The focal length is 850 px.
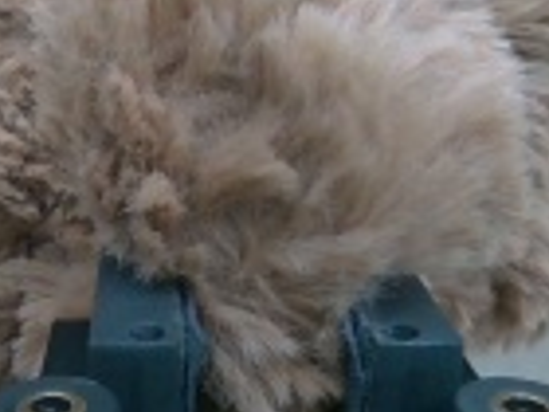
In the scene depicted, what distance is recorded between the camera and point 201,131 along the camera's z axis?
9.2 centimetres

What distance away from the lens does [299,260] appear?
9.1cm

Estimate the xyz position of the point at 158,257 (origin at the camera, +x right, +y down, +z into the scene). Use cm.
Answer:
(-1.3, 0.5, 9.0)

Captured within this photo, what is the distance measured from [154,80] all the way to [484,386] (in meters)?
0.046

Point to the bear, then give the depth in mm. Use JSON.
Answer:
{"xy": [276, 119], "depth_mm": 93}

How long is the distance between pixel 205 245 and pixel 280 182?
0.034 ft

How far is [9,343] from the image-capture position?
0.101 meters

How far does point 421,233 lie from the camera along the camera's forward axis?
9.6 cm

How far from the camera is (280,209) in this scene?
0.299 ft

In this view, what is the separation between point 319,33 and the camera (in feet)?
0.308

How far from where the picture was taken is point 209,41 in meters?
0.094

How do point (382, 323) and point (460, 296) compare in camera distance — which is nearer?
point (382, 323)

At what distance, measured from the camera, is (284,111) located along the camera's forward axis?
0.093 m

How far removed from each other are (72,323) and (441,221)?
0.042 meters

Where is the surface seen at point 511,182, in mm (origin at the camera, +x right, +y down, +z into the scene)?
(27, -3, 101)

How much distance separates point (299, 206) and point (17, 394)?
0.117ft

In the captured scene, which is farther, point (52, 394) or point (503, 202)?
point (503, 202)
